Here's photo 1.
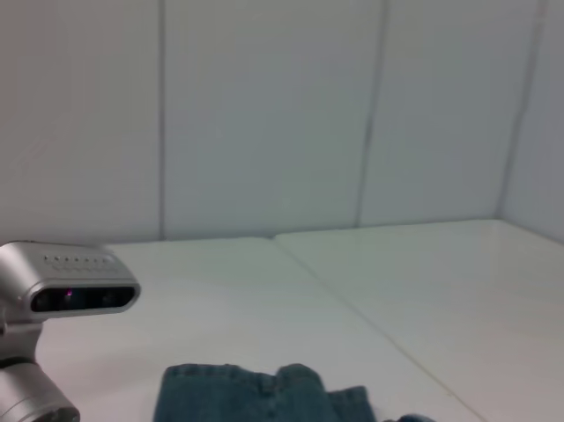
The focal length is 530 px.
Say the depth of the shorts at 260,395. Looks like 508mm.
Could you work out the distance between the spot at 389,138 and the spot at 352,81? Somewhere around 142mm.
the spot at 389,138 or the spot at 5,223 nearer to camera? The spot at 5,223 is closer to the camera.
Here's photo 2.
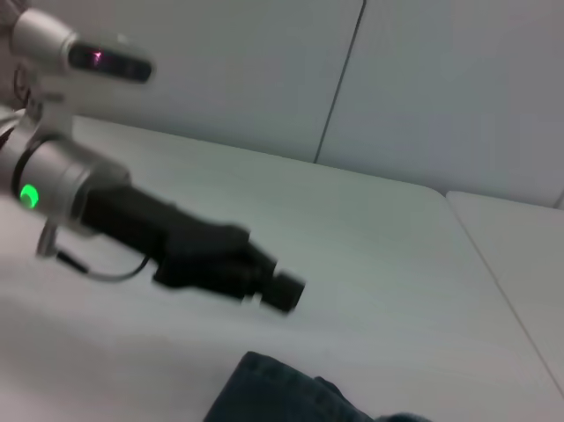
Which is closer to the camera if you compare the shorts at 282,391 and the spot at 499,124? The nearer one is the shorts at 282,391.
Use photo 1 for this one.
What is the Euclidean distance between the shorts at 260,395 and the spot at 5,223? Approximately 500mm.
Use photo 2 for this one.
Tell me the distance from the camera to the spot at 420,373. That's 471mm.
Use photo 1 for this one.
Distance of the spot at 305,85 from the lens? The spot at 305,85 sits about 903mm away.
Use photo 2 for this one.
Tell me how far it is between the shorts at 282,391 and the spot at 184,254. 142mm or so.
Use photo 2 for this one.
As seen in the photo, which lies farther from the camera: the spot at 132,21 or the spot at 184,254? The farther one is the spot at 132,21.
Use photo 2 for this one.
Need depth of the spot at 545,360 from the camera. It's roughly 526mm from the lens.
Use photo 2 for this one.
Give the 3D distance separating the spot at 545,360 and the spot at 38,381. approx 452mm
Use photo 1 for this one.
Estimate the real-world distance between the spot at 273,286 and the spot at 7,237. About 399mm apart.
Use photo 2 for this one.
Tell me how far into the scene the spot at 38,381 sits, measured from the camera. The depth is 374mm.
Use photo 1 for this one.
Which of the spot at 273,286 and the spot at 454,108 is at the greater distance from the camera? The spot at 454,108.
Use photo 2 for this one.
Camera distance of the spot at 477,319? It's about 552mm away.
